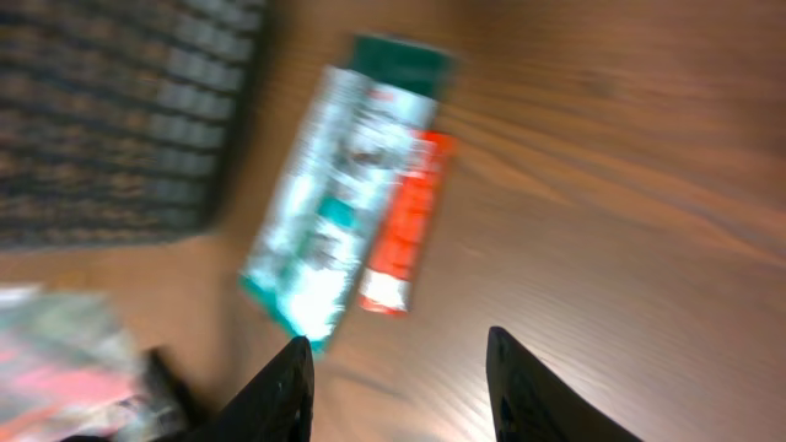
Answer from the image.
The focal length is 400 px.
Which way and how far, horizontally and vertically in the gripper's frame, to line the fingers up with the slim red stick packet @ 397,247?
Move the gripper 5mm right and 86mm down.
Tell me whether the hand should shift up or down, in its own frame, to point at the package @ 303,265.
Shift down.
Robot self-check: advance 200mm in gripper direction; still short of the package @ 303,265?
Yes.
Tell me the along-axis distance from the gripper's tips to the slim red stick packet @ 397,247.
It's 216mm.
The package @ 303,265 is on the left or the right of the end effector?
Left, judging by the image.
